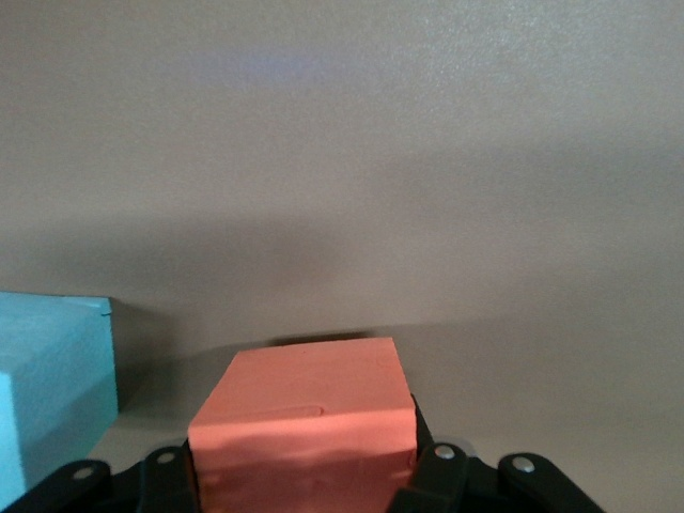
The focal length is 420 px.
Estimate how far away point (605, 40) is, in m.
0.153
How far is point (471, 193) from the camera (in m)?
0.167
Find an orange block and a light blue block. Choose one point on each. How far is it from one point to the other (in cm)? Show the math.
Orange block: at (305, 428), depth ~ 10.6 cm
Light blue block: at (58, 382), depth ~ 14.3 cm
Offset in the image plane ~ 9.0 cm
Depth offset = 14.3 - 10.6 = 3.7 cm
Distance = sqrt(offset in the image plane**2 + depth offset**2) = sqrt(9.0**2 + 3.7**2) = 9.7 cm
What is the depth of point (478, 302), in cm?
17.9
